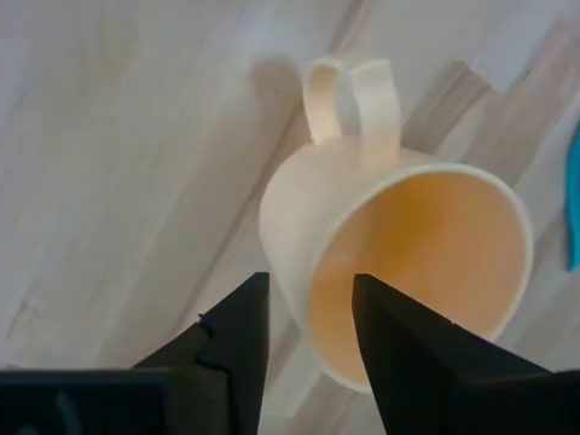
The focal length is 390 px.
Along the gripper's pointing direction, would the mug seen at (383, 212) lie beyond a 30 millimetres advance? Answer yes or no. Yes
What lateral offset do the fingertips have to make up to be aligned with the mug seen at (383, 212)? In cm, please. Right: 4 centimetres
